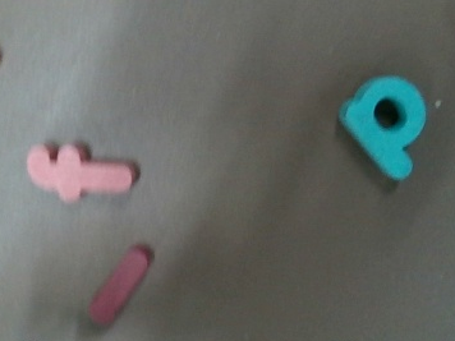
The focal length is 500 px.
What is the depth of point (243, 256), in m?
0.172
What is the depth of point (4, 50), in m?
0.157
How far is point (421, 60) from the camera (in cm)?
16.7
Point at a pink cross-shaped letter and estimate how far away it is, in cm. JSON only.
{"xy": [79, 171], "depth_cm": 15.8}
